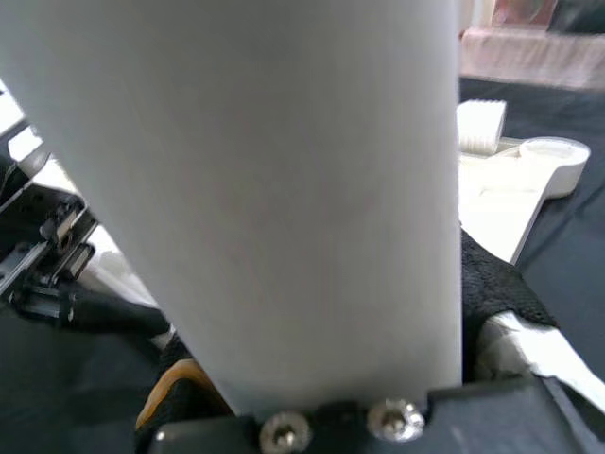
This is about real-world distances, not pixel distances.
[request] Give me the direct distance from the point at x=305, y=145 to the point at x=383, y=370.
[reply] 0.042 meters or so.
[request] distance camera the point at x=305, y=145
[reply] Roughly 0.043 meters from the viewpoint.
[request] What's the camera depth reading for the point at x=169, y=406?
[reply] About 0.066 meters.
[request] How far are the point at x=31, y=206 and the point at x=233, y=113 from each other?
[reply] Roughly 0.235 meters in a straight line.
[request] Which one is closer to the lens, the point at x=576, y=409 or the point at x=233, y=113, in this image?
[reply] The point at x=233, y=113, I think.
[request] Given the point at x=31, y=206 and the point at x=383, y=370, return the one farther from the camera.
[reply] I think the point at x=31, y=206.
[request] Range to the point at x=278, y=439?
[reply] Roughly 0.057 meters.
